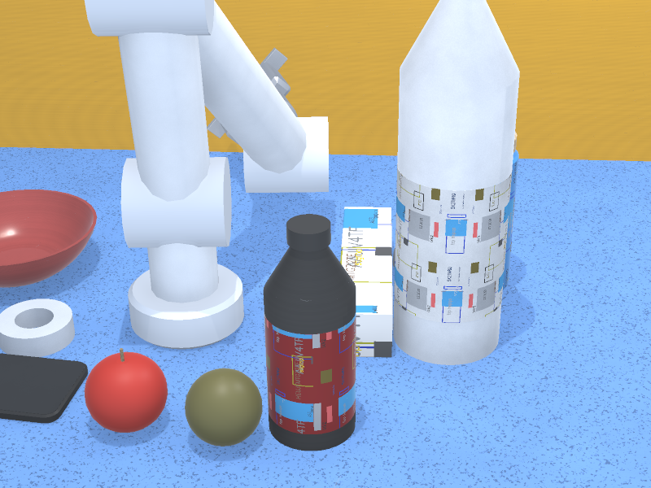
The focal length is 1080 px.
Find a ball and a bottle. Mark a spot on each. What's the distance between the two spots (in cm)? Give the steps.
Ball: at (223, 407), depth ≈ 75.0 cm
Bottle: at (310, 341), depth ≈ 73.2 cm
Offset in the image plane ≈ 7.7 cm
Depth offset = 75.0 − 73.2 = 1.8 cm
Total distance = √(offset in the image plane² + depth offset²) = √(7.7² + 1.8²) = 7.9 cm
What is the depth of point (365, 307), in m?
0.87
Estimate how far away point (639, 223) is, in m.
1.09
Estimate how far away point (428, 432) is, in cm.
79.4
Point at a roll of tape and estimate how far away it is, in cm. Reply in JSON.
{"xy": [37, 338], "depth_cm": 87.7}
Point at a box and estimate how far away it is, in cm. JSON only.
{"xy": [370, 276], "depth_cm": 91.2}
